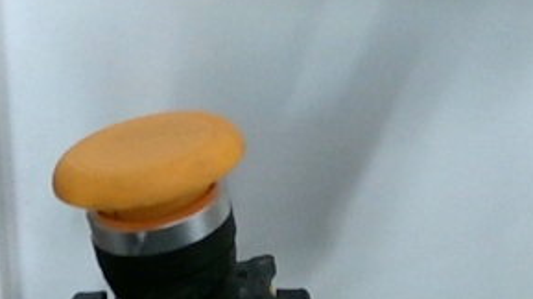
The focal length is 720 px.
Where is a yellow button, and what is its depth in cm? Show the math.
Pixel: (141, 170)
Endpoints: (56, 193), (244, 146)
Apparent size = √((244 − 56)² + (193 − 146)²) = 194 px
Physical size ≈ 4.0 cm
Depth = focal length × physical size ÷ apparent size = 720 × 4.0 ÷ 194 = 14.8 cm
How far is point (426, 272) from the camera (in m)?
0.210
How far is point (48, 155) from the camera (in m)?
0.187
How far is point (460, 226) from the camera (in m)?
0.204
